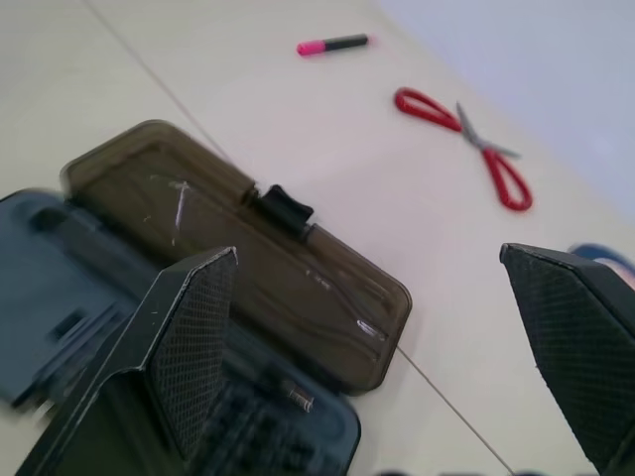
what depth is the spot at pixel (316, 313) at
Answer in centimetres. 22.3 cm
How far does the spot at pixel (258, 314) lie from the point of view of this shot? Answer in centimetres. 20.6 cm
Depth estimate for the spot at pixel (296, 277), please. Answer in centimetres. 23.3 cm
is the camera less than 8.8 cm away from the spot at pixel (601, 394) yes
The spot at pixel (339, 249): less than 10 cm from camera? no
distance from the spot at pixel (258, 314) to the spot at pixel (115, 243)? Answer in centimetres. 7.9 cm
